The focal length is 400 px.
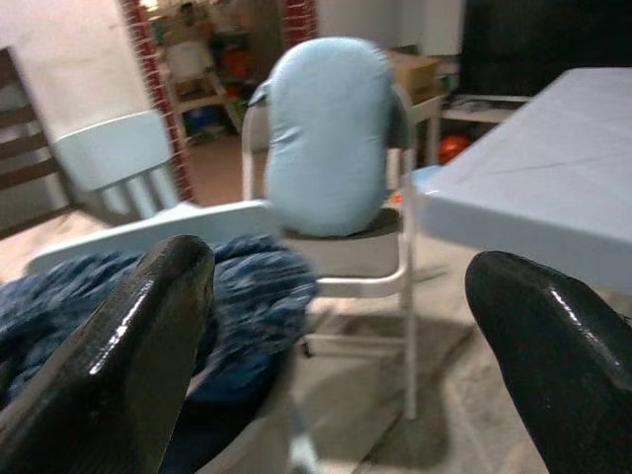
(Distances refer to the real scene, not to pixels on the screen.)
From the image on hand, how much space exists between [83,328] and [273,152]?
0.94 metres

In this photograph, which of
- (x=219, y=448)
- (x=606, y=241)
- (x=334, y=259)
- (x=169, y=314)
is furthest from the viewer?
(x=334, y=259)

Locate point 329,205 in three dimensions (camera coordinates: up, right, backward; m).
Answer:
(0.074, 0.020, -0.933)

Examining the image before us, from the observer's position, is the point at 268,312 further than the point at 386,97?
No

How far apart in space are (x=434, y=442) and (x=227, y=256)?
2.522 ft

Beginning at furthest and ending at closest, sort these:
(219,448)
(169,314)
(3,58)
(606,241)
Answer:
(3,58)
(219,448)
(606,241)
(169,314)

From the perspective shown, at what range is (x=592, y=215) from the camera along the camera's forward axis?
0.30 metres

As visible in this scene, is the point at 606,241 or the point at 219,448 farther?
the point at 219,448

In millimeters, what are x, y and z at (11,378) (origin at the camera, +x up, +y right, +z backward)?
(-128, -281, -364)

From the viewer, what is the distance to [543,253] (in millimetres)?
306

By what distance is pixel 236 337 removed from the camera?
0.32m

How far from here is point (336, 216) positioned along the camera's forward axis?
0.93 meters

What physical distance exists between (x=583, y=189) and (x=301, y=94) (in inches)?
28.32

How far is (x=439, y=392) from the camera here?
40.67 inches

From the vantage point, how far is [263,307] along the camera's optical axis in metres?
0.35

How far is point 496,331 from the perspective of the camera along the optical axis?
0.09 m

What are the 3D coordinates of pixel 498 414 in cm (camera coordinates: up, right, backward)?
(-42.5, 42.7, -96.9)

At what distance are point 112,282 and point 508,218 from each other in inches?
13.60

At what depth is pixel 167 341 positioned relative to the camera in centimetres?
7.3

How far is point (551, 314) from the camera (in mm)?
71

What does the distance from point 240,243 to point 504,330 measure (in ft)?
1.22

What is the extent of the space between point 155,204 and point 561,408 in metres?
1.55

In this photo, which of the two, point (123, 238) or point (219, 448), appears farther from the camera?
point (123, 238)
